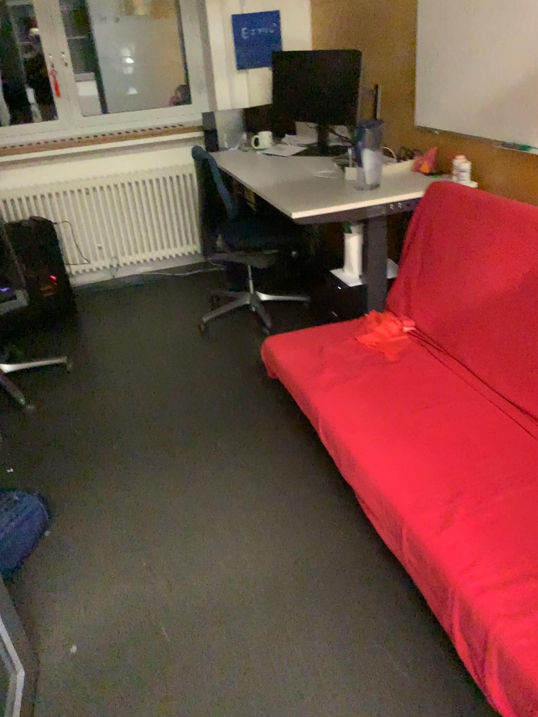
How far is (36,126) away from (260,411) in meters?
2.47

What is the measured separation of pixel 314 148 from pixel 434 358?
1.72 m

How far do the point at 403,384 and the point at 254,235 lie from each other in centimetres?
162

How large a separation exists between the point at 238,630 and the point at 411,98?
8.05 ft

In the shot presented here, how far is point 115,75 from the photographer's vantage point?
380cm

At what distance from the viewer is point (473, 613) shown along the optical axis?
4.00 feet

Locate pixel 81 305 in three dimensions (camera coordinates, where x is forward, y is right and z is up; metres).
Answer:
(3.87, -1.21, 0.29)

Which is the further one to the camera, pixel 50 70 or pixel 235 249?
pixel 50 70

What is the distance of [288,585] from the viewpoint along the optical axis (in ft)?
5.77

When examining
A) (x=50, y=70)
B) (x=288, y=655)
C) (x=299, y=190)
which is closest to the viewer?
(x=288, y=655)

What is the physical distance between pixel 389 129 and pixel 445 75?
0.57 m

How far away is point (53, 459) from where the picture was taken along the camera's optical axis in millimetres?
2416

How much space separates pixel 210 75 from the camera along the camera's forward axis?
3.88 meters

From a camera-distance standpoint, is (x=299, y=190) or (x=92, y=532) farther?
(x=299, y=190)

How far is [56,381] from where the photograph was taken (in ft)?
9.88

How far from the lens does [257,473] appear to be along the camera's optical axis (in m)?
2.25

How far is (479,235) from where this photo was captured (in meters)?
2.04

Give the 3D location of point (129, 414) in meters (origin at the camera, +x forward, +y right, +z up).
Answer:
(2.68, -0.62, -0.29)

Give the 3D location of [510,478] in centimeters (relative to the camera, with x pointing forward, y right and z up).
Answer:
(155, 63, -33)

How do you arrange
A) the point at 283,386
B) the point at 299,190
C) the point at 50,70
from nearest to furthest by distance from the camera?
1. the point at 283,386
2. the point at 299,190
3. the point at 50,70

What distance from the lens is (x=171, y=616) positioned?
1698 mm

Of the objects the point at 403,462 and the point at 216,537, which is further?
the point at 216,537

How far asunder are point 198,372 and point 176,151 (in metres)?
1.86
